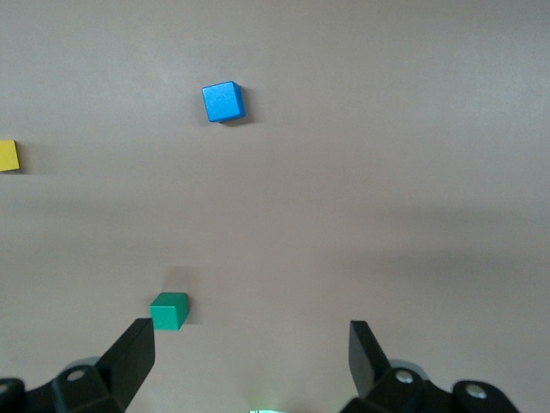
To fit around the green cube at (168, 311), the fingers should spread 7 cm.
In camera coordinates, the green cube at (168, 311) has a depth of 58 cm.
